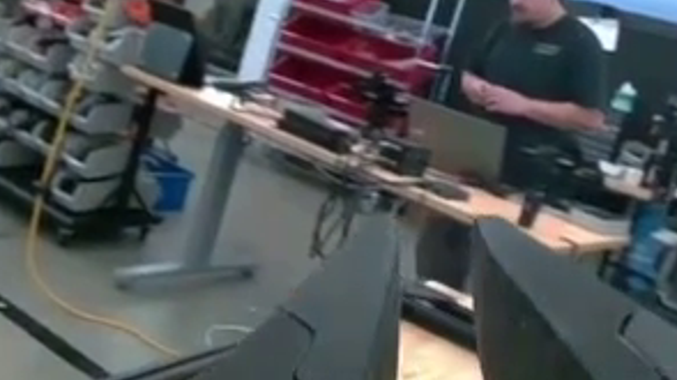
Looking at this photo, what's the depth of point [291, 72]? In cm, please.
~541.1 centimeters.
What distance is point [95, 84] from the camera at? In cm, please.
~288.3 centimeters.
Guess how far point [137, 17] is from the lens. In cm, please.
~284.2 centimeters.
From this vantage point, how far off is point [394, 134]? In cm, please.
~259.9 centimeters.
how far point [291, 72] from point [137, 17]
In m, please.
~2.612 meters.
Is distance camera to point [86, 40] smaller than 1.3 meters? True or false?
False.
